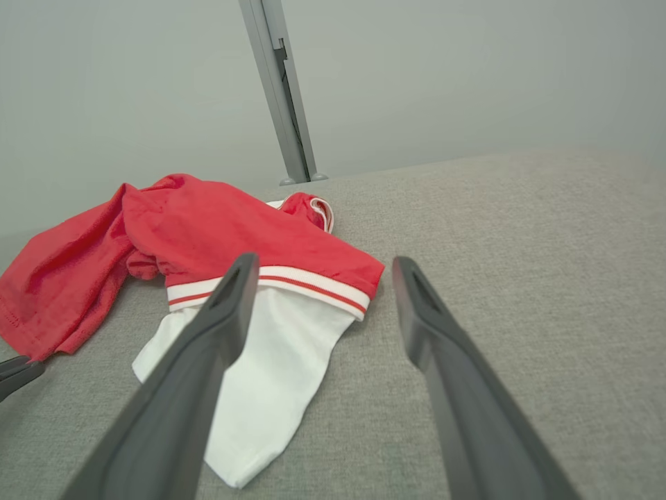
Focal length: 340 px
<question>Please give distance of the white panel at (276, 360) from the garment at (198, 236). Measure in cm. Roughly is fine.</question>
<answer>Close to 11 centimetres.</answer>
<question>What's the range from the camera to the garment at (198, 236) (cm)? Roughly is fine.</question>
<answer>Close to 25 centimetres.</answer>
<question>Can you tell me whether the white panel at (276, 360) or point (219, 64) is closer to the camera?</question>
<answer>The white panel at (276, 360), it seems.</answer>
<question>What's the straight distance from point (584, 397) over to point (557, 357) (cm)? Roughly is fine.</question>
<answer>Just about 2 centimetres.</answer>
<question>What depth does the camera see point (397, 420) at (cm)? Roughly is fine.</question>
<answer>That's 17 centimetres.</answer>
<question>the camera and point (168, 36) less than 94 centimetres apart? (Y/N)</question>
<answer>Y</answer>
<question>Which is further off, point (584, 397) or point (22, 71)?</question>
<answer>Looks like point (22, 71).</answer>
